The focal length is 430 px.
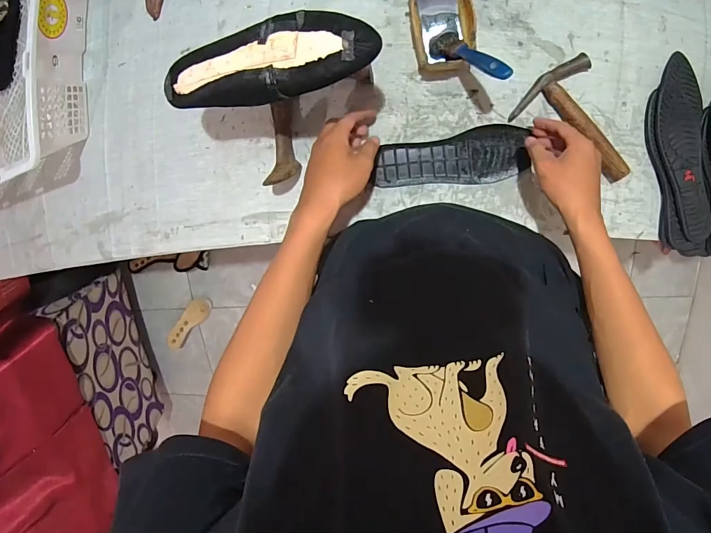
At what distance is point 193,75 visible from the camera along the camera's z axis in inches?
16.20

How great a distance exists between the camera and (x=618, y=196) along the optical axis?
0.541 metres

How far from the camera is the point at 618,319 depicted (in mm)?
364

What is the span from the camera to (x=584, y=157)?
0.420 m

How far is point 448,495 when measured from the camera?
0.617ft

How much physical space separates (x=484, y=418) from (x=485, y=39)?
0.498m

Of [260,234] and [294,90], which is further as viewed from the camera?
[260,234]

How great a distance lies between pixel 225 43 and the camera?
1.278 feet

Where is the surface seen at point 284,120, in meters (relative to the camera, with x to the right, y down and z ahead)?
(-0.104, -0.200, 0.571)

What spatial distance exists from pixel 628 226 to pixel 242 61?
56.4cm

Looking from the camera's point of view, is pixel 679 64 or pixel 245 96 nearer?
pixel 245 96

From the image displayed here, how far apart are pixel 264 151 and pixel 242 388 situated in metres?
0.358

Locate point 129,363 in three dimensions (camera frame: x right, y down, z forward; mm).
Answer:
(-815, 310, 1351)

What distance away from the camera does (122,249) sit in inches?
26.66

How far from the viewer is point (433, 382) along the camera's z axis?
0.267m

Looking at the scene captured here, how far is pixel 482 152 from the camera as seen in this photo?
0.560 meters

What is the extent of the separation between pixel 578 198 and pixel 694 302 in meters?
1.320

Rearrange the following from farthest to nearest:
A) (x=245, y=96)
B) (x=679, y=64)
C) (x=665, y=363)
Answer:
(x=679, y=64)
(x=245, y=96)
(x=665, y=363)

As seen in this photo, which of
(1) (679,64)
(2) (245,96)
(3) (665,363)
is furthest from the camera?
(1) (679,64)

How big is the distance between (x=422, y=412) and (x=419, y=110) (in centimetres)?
43.0

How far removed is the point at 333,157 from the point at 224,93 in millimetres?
141

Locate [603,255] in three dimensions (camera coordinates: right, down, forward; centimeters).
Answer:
(25.3, -1.7, 39.4)

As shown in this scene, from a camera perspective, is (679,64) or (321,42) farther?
(679,64)
